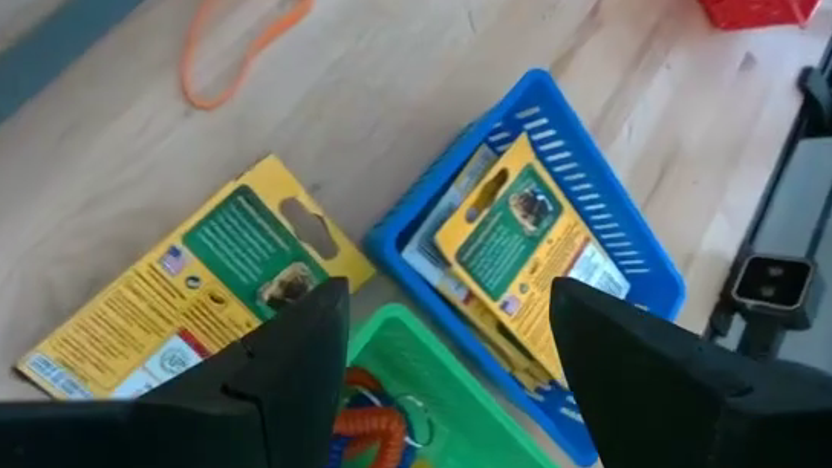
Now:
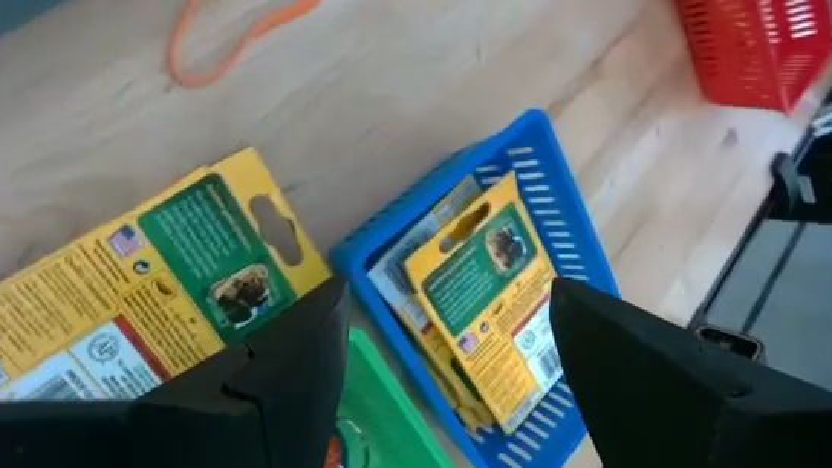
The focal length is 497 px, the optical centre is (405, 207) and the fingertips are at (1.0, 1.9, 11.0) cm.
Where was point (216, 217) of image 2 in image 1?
[251, 225]
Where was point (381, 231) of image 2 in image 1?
[407, 213]
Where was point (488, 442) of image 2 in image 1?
[548, 399]
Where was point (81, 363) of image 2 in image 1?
[156, 376]
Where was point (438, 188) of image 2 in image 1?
[454, 163]
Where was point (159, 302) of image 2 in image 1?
[215, 311]
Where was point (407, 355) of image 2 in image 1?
[454, 326]
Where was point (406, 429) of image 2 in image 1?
[466, 397]
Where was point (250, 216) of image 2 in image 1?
[282, 219]
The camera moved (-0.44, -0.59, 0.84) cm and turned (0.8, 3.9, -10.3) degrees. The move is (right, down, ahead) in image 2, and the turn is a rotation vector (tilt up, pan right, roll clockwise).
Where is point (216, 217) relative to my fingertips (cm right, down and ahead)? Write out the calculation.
In image 1: (251, 225)
Lens distortion: small
Corrected for the turn = (251, 225) rotated by (-0.8, -3.9, 10.3) degrees = (212, 201)
Disparity in y = 201 - 217 = -16 px
Pixels from centre = 201 - 207 = -6 px
Depth = (focal length * move down - pixels from centre * move ahead) / disparity = (497 * (-0.59) - (-6) * 0.84) / (-16) = (-293.23 - (-5.04)) / (-16) = -288.19 / (-16) = 18.0 cm
Right of the camera = (x - centre x) * depth / focal length = (216 - 405) * 18.0 / 497 = -6.8 cm
Down from the camera = (y - centre y) * depth / focal length = (217 - 207) * 18.0 / 497 = 0.4 cm
Offset = (right, down, depth) - fingertips = (-6.8, 0.4, 18.0) - (1.0, 1.9, 11.0) = (-7.8, -1.5, 7.0) cm
Would closing now pinch that exact spot? no
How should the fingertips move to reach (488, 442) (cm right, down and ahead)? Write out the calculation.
In image 1: (548, 399)
Lens distortion: small
Corrected for the turn = (548, 399) rotated by (-0.8, -3.9, 10.3) degrees = (476, 423)
Disparity in y = 423 - 442 = -19 px
Pixels from centre = 423 - 207 = 216 px
Depth = (focal length * move down - pixels from centre * move ahead) / disparity = (497 * (-0.59) - 216 * 0.84) / (-19) = (-293.23 - 181.44) / (-19) = -474.67 / (-19) = 25.0 cm
Right of the camera = (x - centre x) * depth / focal length = (488 - 405) * 25.0 / 497 = 4.2 cm
Down from the camera = (y - centre y) * depth / focal length = (442 - 207) * 25.0 / 497 = 11.8 cm
Offset = (right, down, depth) - fingertips = (4.2, 11.8, 25.0) - (1.0, 1.9, 11.0) = (3.2, 9.9, 14.0) cm
Would closing now pinch that exact spot? no
